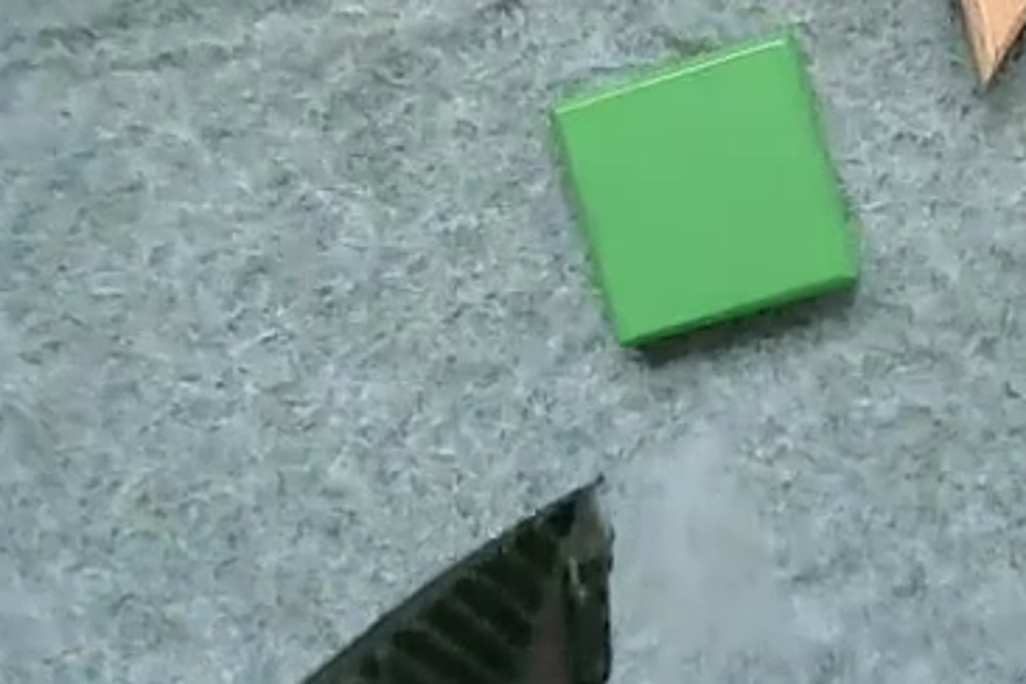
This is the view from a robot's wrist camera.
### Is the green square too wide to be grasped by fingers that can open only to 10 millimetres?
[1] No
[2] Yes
2

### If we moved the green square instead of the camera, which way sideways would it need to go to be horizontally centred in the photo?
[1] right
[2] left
2

